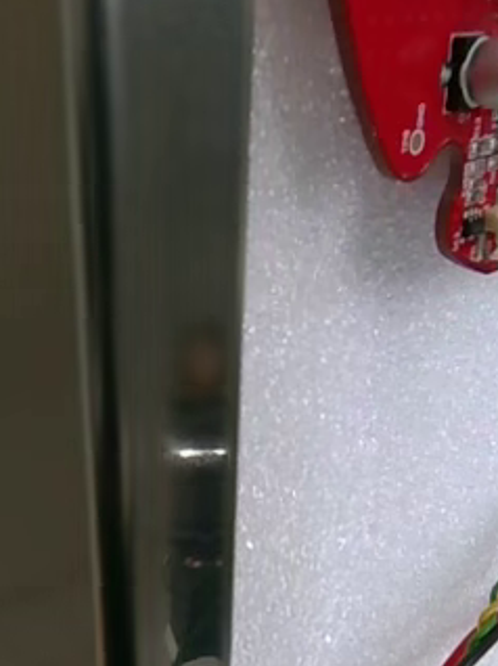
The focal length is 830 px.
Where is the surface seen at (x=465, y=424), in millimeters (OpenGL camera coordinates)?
(44, -19, -173)

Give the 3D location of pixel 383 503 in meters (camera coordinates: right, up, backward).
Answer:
(0.027, -0.034, -0.163)

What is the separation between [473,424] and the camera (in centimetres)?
17.4

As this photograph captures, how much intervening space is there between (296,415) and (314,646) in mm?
53

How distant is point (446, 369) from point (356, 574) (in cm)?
4.4

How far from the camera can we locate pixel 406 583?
17.6 cm

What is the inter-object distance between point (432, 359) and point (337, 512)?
3.4cm

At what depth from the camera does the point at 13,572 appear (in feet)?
0.36

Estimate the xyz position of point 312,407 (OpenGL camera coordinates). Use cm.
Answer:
(1.1, -1.3, -14.4)

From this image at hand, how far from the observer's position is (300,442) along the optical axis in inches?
5.67

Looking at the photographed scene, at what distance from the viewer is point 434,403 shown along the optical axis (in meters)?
0.16

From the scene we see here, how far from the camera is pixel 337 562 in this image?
159 millimetres

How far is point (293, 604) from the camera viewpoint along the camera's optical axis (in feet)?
0.51

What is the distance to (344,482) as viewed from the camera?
0.15 m

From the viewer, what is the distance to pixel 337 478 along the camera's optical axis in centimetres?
15.3
